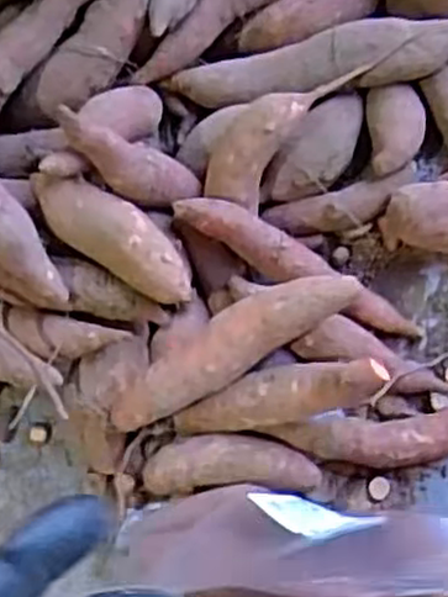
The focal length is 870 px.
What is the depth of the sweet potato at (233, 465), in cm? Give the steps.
Edges: (142, 474), (319, 468)
Real size ≈ 9.3 cm
Apparent size = √((319 − 142)² + (474 − 468)²) = 177 px
Depth = focal length × real size ÷ apparent size = 870 × 9.3 ÷ 177 = 45.7 cm
